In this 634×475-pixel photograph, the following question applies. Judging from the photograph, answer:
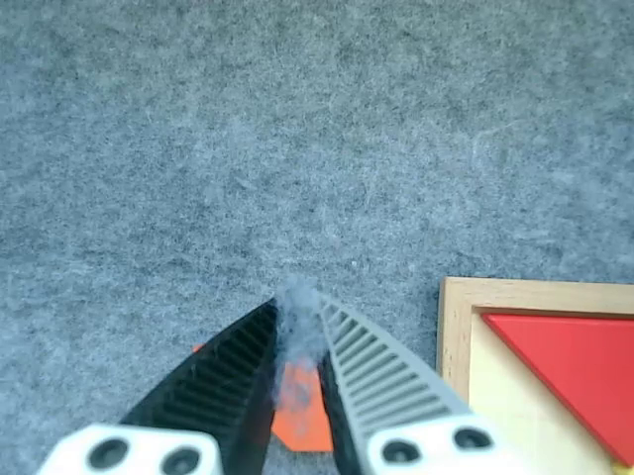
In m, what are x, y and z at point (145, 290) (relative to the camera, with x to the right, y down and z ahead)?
(-0.062, 0.019, 0.163)

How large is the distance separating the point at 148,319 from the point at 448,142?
0.415 ft

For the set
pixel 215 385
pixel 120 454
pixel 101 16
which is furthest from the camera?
pixel 101 16

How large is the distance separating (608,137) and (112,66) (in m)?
0.185

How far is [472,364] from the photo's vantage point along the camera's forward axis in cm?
15.5

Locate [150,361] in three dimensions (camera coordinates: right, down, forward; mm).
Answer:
(-60, 45, 161)

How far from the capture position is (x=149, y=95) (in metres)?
0.168

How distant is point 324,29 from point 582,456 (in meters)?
0.178

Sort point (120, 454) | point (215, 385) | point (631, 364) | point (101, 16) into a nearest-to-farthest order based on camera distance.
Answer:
point (120, 454), point (215, 385), point (631, 364), point (101, 16)

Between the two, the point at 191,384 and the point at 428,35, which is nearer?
the point at 191,384

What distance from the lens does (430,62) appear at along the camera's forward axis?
16.7 centimetres

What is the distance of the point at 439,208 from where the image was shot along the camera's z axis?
163 mm

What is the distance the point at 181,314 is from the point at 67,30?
0.381 feet

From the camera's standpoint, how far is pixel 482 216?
16.2cm

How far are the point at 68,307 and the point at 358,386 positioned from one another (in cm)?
12.2

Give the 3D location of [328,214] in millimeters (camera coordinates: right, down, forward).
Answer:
(4, -8, 163)

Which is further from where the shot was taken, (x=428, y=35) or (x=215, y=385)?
(x=428, y=35)

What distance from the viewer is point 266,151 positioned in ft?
0.542

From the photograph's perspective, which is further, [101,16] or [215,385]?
[101,16]

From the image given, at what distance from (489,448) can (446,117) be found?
12.2cm

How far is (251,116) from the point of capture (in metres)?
0.166

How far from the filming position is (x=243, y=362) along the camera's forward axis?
103 mm

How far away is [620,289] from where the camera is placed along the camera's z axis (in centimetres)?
15.1
